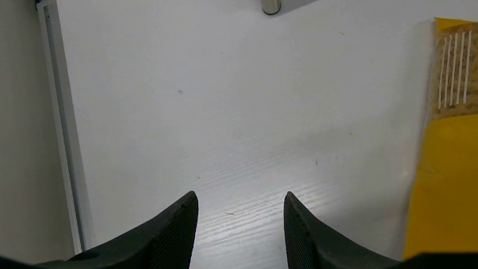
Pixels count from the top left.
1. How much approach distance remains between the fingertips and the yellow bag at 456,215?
1.7 inches
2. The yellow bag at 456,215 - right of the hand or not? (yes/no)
yes
